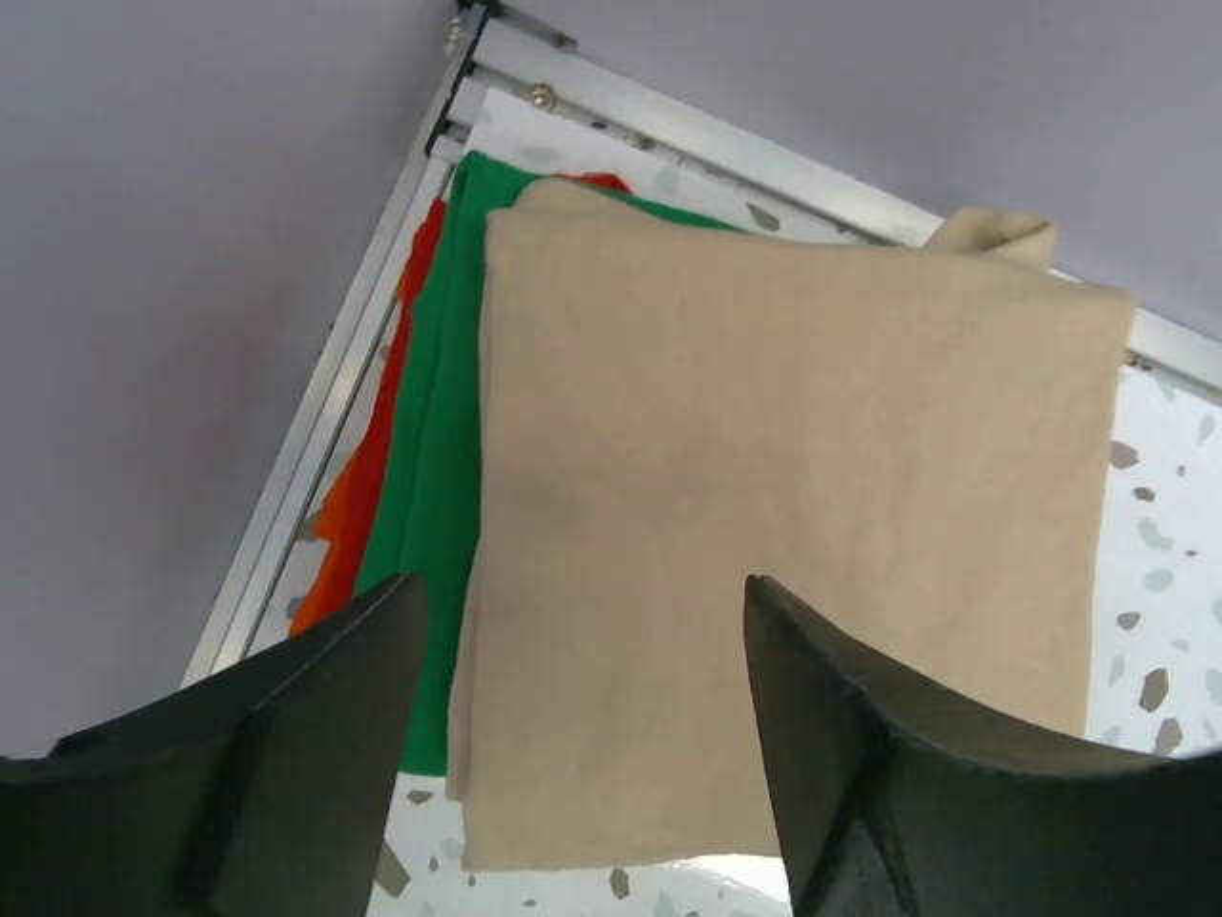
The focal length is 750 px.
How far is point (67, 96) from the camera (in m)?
0.156
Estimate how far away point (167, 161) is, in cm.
19.2
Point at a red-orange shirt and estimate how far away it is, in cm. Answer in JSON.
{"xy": [363, 488], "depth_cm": 26.5}
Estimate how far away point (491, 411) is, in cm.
22.7
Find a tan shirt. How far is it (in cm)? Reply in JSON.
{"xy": [783, 497], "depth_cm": 24.5}
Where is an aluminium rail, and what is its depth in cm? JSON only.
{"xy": [344, 363], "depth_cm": 32.1}
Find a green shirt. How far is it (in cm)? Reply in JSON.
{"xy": [436, 497], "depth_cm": 24.1}
